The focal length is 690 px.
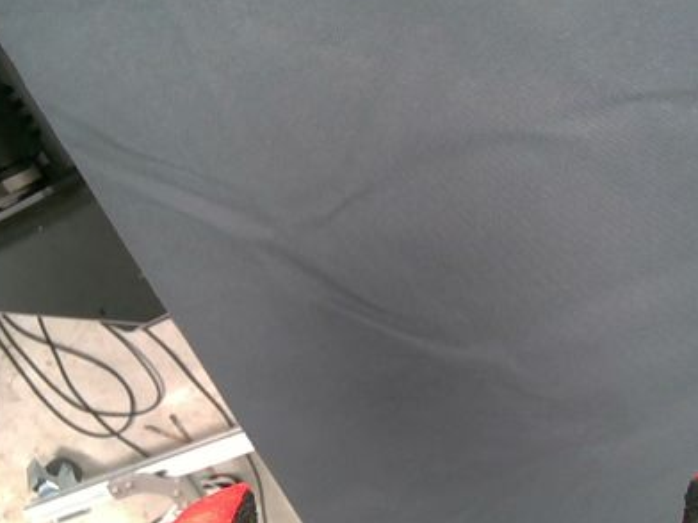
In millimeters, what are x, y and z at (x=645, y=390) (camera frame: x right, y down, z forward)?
(133, 57, 294)

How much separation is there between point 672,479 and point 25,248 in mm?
884

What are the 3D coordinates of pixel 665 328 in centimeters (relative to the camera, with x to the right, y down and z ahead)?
(13.5, 2.8, 28.3)

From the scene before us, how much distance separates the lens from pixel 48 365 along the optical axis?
4.776 ft

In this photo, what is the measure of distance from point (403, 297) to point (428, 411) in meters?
0.058

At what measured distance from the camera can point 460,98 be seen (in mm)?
261

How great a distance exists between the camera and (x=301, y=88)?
0.875ft

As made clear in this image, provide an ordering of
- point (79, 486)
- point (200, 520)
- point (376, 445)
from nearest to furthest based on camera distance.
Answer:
1. point (200, 520)
2. point (376, 445)
3. point (79, 486)

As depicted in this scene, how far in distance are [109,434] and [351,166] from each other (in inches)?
54.91

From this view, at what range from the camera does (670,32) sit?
24.5 cm

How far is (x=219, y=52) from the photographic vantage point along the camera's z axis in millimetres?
266

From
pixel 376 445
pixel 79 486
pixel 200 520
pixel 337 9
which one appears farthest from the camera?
pixel 79 486

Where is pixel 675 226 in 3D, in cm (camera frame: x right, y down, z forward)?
(13.1, -1.4, 26.8)

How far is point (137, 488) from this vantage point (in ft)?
4.786

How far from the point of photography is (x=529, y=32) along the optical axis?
25.1 centimetres

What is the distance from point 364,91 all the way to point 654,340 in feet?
0.525

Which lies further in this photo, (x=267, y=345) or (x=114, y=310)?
(x=114, y=310)

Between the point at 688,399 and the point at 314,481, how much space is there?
17.9 cm

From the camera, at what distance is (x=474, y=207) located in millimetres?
275

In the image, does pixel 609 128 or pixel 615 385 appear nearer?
pixel 609 128

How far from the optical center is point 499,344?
11.56 inches

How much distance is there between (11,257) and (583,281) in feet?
2.886

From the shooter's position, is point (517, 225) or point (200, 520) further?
point (517, 225)
